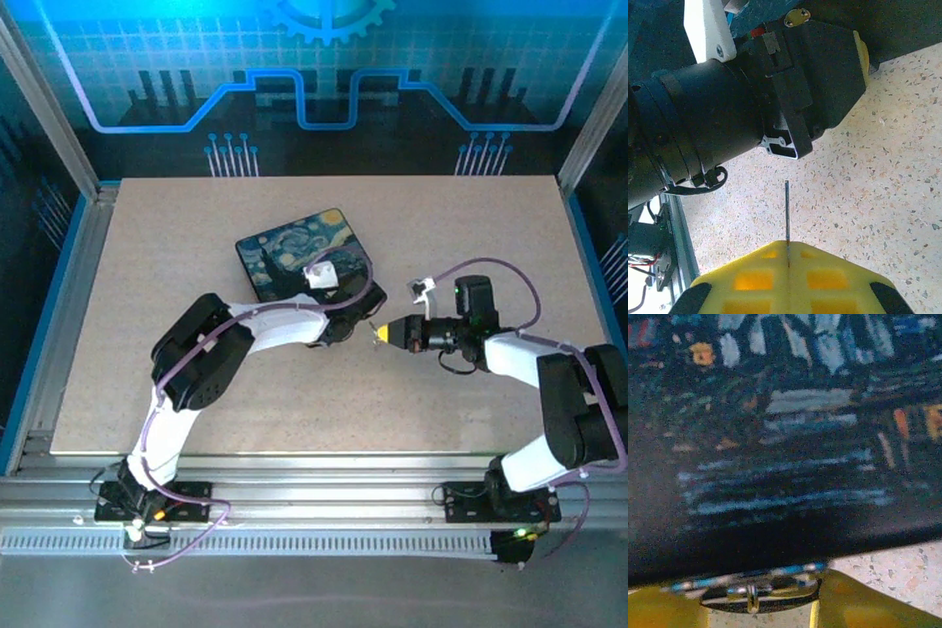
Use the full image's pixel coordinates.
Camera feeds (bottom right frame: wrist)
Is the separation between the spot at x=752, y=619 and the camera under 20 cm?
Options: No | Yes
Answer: Yes
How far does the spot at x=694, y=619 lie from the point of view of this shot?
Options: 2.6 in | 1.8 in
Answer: 2.6 in
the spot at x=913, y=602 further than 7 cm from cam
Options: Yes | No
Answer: Yes
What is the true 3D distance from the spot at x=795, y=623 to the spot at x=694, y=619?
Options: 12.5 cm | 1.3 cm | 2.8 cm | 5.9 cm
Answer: 5.9 cm
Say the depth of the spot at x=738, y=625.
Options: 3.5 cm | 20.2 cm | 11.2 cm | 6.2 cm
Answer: 11.2 cm
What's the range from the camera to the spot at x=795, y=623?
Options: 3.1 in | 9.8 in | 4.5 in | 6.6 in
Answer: 4.5 in
